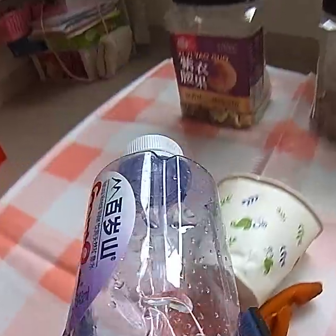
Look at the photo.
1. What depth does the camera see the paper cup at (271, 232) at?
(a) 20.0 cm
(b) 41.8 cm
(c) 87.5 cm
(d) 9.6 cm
a
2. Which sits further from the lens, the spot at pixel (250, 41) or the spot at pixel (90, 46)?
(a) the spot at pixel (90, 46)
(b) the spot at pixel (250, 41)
a
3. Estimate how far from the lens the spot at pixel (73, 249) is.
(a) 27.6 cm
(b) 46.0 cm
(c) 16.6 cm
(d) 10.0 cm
a
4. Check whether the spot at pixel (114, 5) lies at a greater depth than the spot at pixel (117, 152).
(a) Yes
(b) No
a
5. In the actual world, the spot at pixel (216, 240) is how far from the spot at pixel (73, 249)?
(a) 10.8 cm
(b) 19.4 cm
b
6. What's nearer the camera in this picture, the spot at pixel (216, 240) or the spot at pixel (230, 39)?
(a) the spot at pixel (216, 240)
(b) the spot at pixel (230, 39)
a
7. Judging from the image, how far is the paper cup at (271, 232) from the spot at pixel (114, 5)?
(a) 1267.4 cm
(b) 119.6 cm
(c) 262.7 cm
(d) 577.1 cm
b
